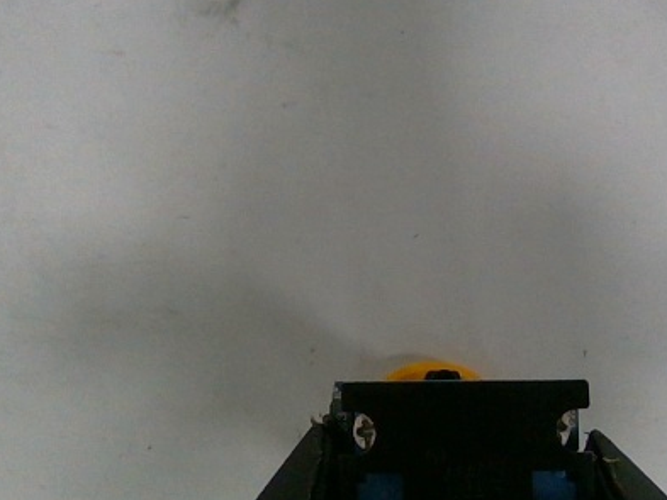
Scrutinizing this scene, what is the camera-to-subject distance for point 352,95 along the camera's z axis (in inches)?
6.87

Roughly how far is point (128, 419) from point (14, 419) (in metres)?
0.027

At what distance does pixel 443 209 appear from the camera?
16.7cm

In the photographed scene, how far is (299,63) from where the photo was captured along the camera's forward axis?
0.582ft

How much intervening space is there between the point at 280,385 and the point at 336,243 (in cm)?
3.7

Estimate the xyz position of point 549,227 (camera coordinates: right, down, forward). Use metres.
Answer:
(0.053, -0.005, 0.164)

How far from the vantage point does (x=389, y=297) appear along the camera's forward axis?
0.537ft

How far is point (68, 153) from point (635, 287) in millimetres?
145

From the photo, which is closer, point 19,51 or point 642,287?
point 642,287

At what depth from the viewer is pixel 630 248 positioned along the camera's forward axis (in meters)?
0.162

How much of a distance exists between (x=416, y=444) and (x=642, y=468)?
9.3cm

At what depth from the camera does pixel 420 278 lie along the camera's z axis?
16.4 centimetres

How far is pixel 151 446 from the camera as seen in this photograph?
161 millimetres

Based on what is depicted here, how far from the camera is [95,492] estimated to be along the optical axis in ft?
0.525

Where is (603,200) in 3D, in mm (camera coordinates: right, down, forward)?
(67, -12, 165)

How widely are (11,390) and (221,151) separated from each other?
0.077 metres

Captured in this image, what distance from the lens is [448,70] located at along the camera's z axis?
6.86 inches

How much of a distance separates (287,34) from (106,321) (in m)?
0.086

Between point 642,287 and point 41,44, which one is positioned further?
point 41,44

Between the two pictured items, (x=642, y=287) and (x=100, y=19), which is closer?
(x=642, y=287)

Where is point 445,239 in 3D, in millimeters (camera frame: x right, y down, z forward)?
(28, -2, 165)
